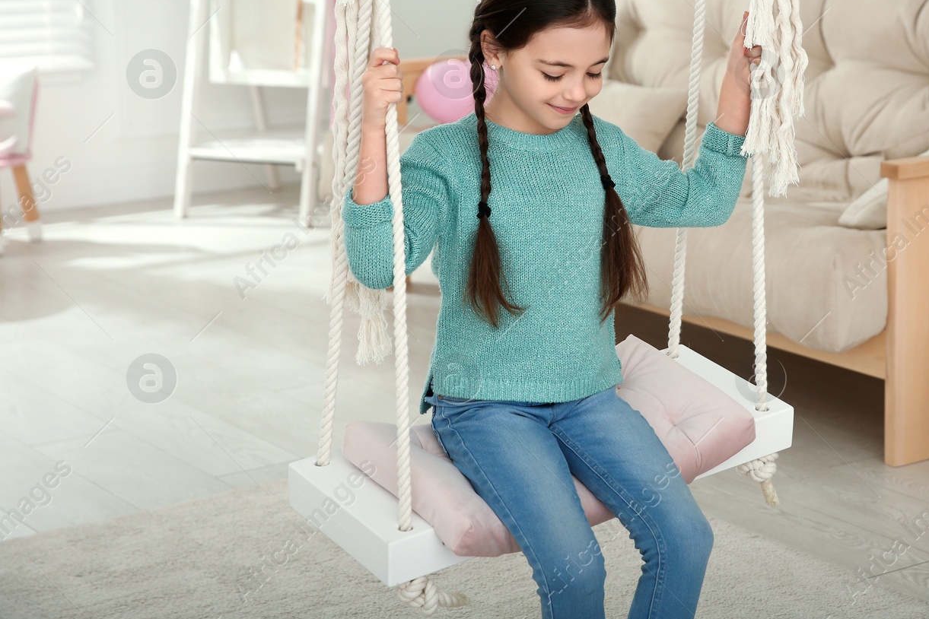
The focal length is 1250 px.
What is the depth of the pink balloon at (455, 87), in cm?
339.6
